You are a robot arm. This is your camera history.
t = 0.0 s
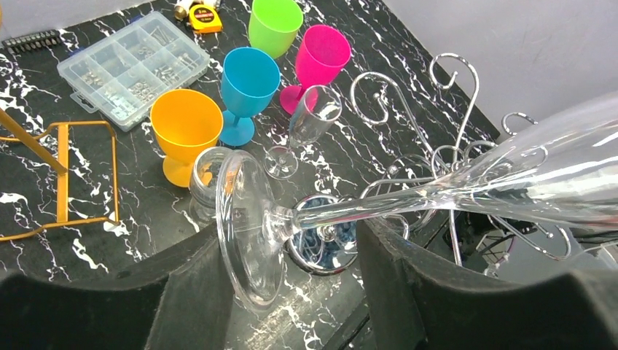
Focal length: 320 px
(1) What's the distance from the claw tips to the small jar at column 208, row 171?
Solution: 25.2 cm
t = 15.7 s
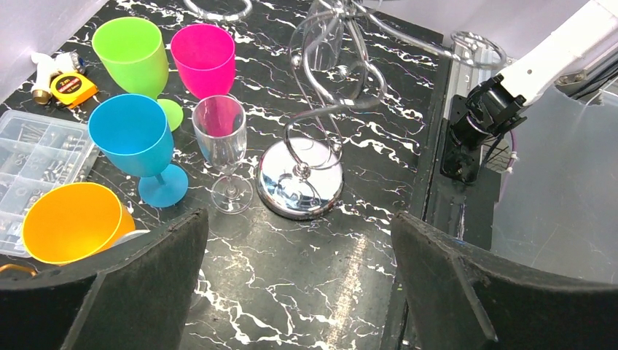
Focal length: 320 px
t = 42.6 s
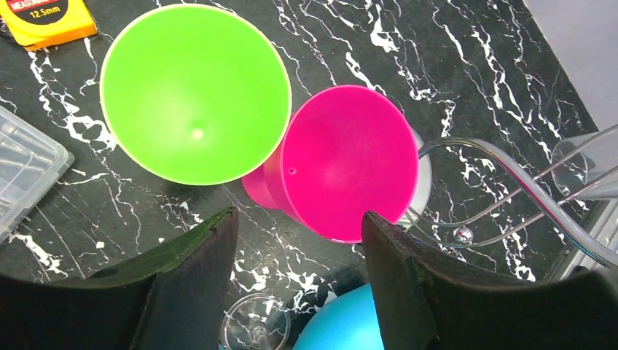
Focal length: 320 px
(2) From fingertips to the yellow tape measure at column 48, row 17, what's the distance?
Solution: 26.3 cm
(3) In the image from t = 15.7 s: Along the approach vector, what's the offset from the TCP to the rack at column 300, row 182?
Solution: 23.8 cm
